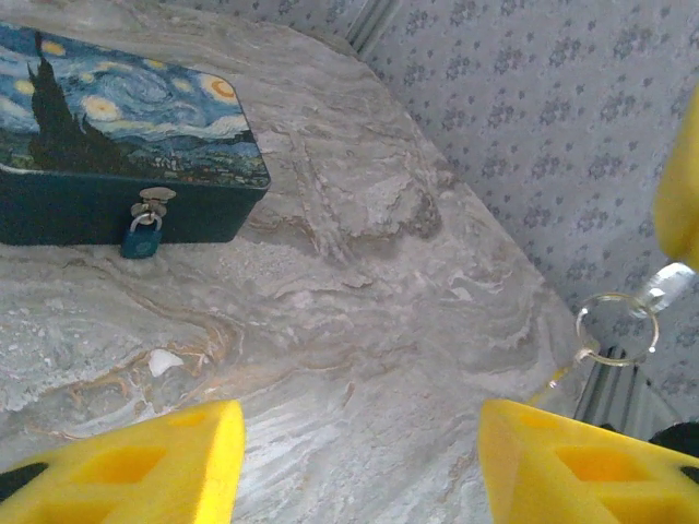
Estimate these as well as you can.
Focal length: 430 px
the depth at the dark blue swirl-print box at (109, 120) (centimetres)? I'd say 28.2 centimetres.
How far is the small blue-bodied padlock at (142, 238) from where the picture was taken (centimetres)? It's about 30.4 centimetres away.
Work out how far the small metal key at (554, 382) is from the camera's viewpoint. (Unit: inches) Around 21.3 inches.
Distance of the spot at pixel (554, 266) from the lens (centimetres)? Roughly 69.2 centimetres from the viewpoint.
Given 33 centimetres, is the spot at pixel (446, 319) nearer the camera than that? No.
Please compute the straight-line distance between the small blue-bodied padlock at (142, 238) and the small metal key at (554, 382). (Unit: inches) About 19.8 inches, straight-line.
